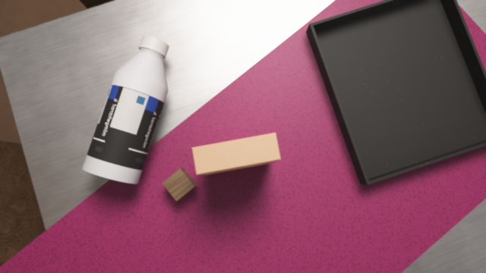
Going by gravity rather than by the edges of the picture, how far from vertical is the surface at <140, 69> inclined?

62°.

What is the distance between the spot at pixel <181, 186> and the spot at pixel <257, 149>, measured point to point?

4.6 inches.

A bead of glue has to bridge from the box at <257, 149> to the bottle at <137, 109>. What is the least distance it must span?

2.2 inches.

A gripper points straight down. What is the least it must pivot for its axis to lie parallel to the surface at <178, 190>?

90°.

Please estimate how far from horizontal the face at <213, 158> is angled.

0°.

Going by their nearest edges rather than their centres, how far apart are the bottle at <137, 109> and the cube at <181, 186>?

1.0 inches.

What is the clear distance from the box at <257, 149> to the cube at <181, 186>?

0.7 inches.

